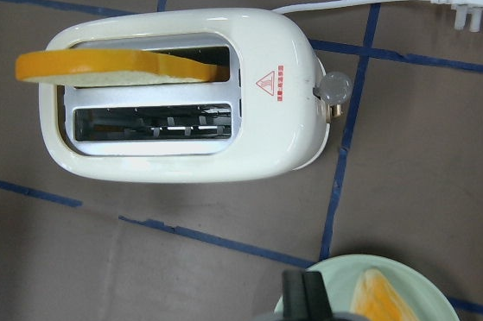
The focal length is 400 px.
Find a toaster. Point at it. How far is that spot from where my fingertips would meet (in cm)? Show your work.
Where the fingertips would meet: at (302, 298), depth ≈ 16.0 cm
Toaster: at (254, 124), depth ≈ 28.5 cm
Ahead = object depth − fingertip depth = 28.5 − 16.0 = 12.5 cm
Right of the fingertips ≈ -2.6 cm
Down from the fingertips ≈ -7.7 cm
Distance = √(ahead² + right² + down²) = √(12.5² + (-2.6)² + (-7.7)²) = 14.9 cm
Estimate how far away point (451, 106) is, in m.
0.410
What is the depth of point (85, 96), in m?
0.315
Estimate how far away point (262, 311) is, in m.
0.452
